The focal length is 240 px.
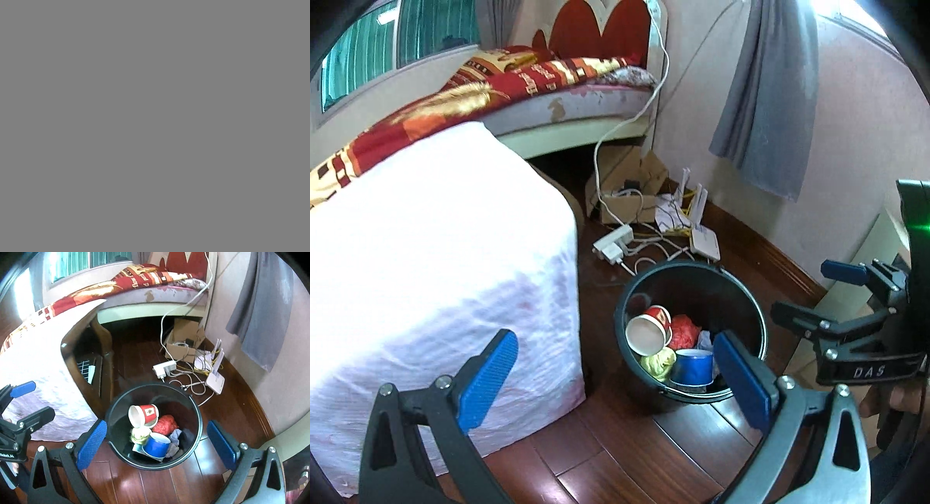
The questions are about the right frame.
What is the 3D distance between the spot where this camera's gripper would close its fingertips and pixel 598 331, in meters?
0.453

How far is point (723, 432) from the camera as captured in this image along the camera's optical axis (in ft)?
1.265

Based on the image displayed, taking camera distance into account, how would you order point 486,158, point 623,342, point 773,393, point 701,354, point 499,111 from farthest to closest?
1. point 499,111
2. point 701,354
3. point 623,342
4. point 486,158
5. point 773,393

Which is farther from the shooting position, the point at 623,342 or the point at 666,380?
the point at 666,380

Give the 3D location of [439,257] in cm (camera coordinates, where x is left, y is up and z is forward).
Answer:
(10.3, 0.4, 11.3)

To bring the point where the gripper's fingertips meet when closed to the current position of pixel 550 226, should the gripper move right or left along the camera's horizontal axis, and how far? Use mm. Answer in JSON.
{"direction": "left", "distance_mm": 39}

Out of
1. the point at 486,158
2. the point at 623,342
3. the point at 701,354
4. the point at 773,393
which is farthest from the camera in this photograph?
the point at 701,354

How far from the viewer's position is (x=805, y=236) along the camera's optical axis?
0.599 metres

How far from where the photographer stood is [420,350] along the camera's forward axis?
0.108 meters

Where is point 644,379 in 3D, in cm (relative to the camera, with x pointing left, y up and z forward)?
(-3.8, -13.7, 25.9)

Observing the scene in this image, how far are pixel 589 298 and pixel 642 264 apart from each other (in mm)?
199

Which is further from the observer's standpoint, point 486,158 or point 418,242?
point 486,158

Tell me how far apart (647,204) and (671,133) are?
14.45 inches

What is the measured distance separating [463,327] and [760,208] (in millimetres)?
891

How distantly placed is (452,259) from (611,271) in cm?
59.2

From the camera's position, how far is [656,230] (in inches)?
32.75

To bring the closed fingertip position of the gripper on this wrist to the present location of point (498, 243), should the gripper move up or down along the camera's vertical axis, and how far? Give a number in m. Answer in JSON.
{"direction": "up", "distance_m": 0.047}

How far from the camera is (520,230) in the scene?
0.134m

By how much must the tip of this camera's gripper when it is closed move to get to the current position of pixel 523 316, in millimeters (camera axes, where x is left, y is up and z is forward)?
(64, -2, 27)

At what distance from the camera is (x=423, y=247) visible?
11.6 cm

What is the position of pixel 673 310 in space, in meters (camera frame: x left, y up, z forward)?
(-0.124, -0.095, 0.475)

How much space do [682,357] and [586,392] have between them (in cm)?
22.5

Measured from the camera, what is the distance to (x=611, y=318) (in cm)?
59.1

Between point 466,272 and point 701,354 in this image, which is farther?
point 701,354

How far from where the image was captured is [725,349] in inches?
3.79

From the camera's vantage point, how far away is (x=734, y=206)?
810mm
